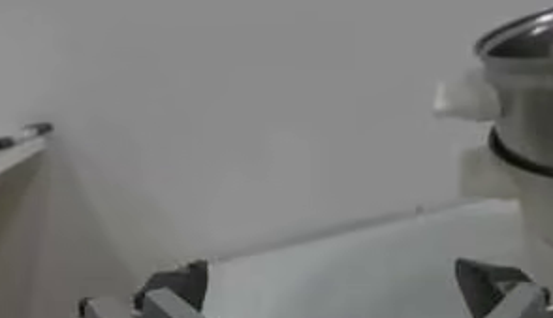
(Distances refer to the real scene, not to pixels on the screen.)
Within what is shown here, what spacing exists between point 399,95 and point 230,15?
0.22 metres

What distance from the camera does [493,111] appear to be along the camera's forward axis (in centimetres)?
40.7

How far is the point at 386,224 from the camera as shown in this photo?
2.432ft

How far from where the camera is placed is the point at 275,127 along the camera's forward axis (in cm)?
73.9

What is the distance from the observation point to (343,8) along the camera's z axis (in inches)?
27.13

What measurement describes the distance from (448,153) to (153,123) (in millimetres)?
356

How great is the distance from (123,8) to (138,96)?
105mm

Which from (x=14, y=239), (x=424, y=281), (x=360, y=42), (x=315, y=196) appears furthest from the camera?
(x=14, y=239)

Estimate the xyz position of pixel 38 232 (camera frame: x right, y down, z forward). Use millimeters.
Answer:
(-307, 94, 817)

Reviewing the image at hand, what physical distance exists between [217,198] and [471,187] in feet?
1.29

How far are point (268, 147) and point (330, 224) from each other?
4.83 inches

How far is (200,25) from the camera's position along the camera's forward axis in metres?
0.71

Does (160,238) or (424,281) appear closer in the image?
(424,281)

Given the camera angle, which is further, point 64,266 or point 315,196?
point 64,266

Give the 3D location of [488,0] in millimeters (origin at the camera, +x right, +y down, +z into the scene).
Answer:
(235, -175, 667)

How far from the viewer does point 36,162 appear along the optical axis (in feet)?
2.59

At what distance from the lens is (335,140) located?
2.409ft

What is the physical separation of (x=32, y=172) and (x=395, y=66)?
0.47m

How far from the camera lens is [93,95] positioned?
0.76 meters

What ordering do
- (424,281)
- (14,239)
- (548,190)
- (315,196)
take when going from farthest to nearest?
(14,239) → (315,196) → (424,281) → (548,190)

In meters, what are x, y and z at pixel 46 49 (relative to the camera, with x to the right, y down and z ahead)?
(-0.276, -0.132, 0.747)

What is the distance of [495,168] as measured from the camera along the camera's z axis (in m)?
0.42
